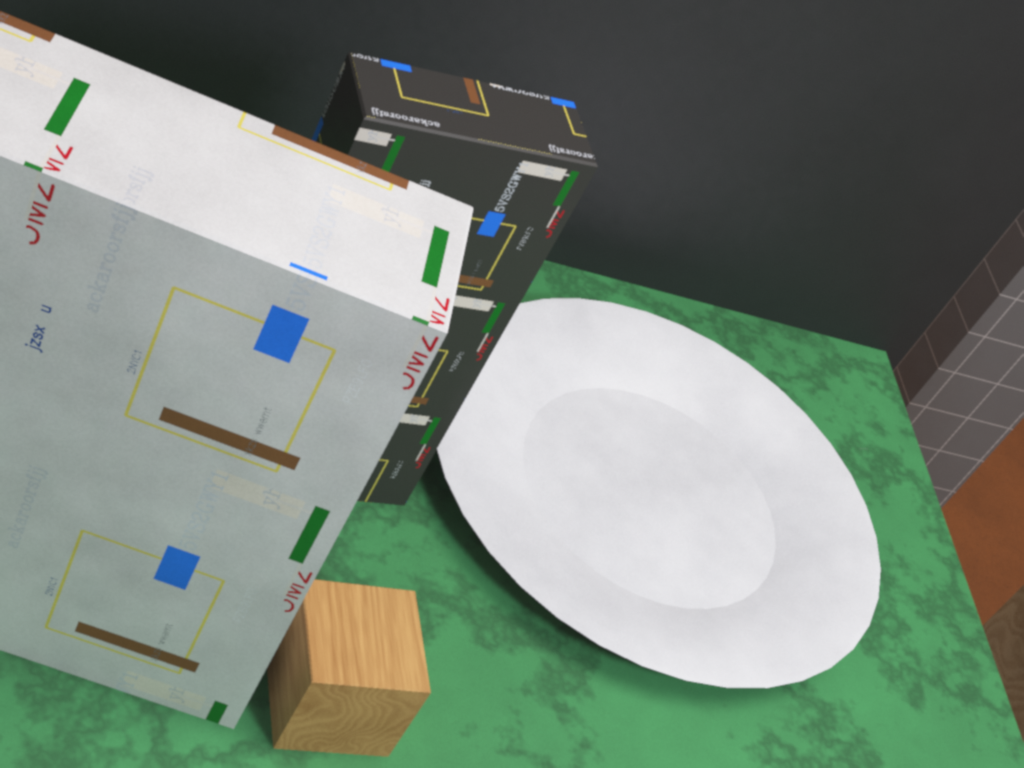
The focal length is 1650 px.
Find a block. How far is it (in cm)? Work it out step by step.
Location: (348, 671)
Endpoints: (343, 753), (355, 584)
Size in pixels = √((355 − 343)² + (753 − 584)²) = 169 px
Real size ≈ 5.7 cm
Depth = focal length × real size / size in pixels = 1650 × 5.7 / 169 = 55.7 cm
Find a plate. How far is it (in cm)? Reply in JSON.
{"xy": [663, 497], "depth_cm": 71.3}
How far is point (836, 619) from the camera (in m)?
0.689
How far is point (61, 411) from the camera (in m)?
0.461
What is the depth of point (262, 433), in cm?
45.8
